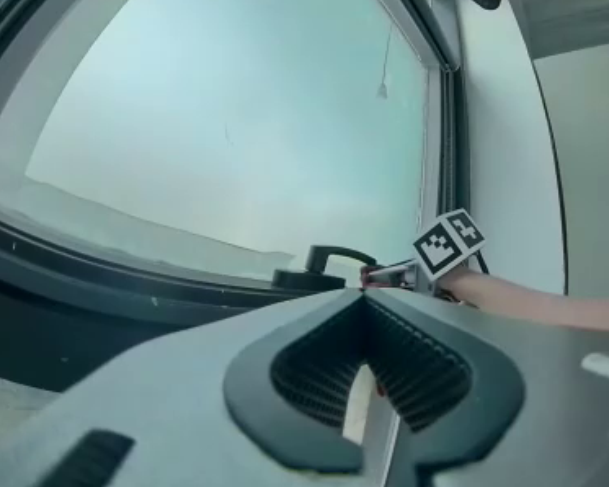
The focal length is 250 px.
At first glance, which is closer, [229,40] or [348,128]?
[229,40]

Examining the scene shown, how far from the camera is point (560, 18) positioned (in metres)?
0.60

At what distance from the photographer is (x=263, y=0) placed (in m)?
0.26

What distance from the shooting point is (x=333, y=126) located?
384 millimetres

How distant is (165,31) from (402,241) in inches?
23.11

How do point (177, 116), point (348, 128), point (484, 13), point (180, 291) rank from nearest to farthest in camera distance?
point (180, 291)
point (177, 116)
point (348, 128)
point (484, 13)

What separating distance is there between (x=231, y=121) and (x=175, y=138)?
0.230 ft

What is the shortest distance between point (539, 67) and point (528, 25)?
1.06 meters

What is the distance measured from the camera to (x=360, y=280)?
46.6 cm

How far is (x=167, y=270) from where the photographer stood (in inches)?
9.15

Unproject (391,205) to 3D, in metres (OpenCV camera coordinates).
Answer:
(0.190, -0.080, 0.522)

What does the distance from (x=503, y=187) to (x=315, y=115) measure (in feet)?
1.82

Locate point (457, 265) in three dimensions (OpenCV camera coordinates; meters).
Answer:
(0.199, 0.039, 0.296)

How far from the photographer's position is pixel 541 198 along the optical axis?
0.45 m

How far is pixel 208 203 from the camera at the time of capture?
277 mm

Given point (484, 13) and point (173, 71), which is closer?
point (173, 71)

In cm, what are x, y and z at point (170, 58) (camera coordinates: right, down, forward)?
(-16.1, -19.1, 21.5)

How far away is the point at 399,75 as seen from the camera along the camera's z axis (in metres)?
0.52

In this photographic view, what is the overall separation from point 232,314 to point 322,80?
1.209 feet

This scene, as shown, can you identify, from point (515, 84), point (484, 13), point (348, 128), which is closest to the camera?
point (348, 128)

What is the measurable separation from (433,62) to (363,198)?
1.960ft

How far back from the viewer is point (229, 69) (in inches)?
10.21

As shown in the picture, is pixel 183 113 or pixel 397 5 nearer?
pixel 183 113
